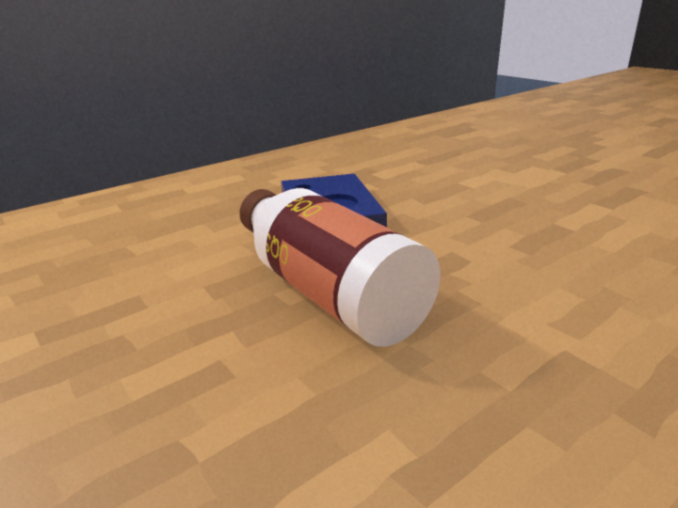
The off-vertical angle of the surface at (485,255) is 90°.
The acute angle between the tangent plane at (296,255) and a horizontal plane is 70°.
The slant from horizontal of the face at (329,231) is 28°.
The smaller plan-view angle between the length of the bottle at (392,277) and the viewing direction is 36°.
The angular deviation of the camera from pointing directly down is 62°.
